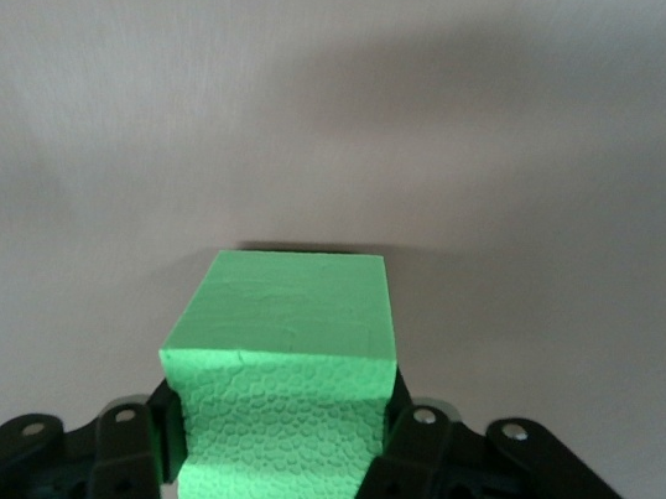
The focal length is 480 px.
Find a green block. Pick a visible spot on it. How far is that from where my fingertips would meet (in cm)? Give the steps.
Where the fingertips would meet: at (288, 388), depth ~ 16.4 cm
Green block: at (280, 362), depth ~ 12.3 cm
Forward = object depth - fingertip depth = 12.3 - 16.4 = -4.1 cm
Right of the fingertips ~ 0.1 cm
Down from the fingertips ~ -2.2 cm
Distance = sqrt(forward**2 + right**2 + down**2) = sqrt((-4.1)**2 + 0.1**2 + (-2.2)**2) = 4.7 cm
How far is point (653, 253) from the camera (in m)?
0.18
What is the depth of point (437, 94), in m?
0.17
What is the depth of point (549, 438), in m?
0.10
